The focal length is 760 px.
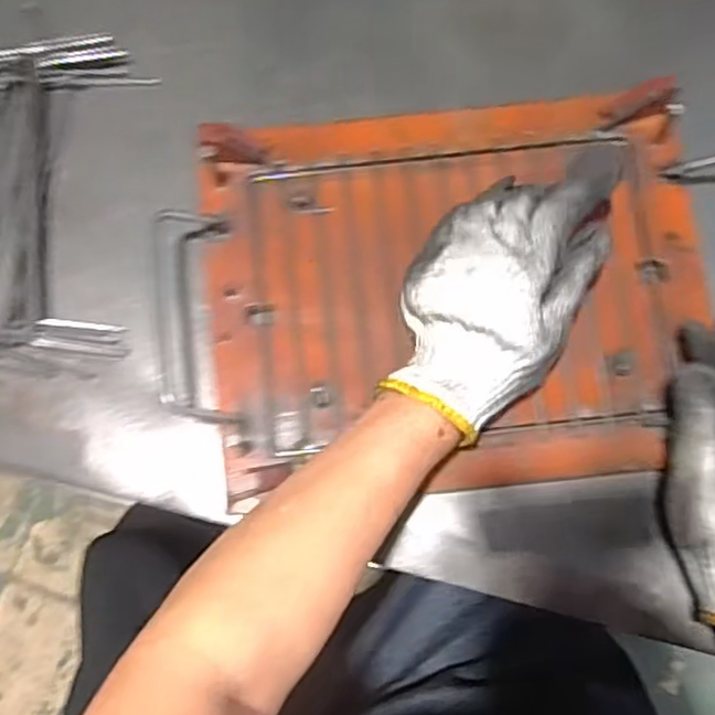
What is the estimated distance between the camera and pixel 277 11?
55.9cm

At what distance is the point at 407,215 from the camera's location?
497 mm

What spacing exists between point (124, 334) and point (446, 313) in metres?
0.212

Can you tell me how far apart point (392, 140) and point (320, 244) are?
0.087 meters

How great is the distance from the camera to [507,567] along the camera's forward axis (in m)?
0.444

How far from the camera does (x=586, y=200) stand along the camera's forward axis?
421 mm

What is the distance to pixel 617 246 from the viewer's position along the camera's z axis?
0.484 meters

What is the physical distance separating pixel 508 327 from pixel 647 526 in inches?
6.13

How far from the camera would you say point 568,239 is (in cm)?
41.6

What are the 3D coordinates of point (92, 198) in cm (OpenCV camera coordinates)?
(-17.1, -9.9, 51.1)

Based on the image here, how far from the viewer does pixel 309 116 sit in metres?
0.532

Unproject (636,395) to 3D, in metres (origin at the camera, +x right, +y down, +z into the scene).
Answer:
(0.169, 0.026, 0.461)

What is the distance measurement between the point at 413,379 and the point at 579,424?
0.382ft

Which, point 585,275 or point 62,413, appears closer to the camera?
point 585,275

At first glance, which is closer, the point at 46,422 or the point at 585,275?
the point at 585,275

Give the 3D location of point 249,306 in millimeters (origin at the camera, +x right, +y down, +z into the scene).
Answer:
(-67, -28, 481)

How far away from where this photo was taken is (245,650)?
291 millimetres

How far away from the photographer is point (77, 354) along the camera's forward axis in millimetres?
486

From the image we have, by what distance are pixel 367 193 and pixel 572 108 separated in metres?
0.143

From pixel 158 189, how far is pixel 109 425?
156 mm
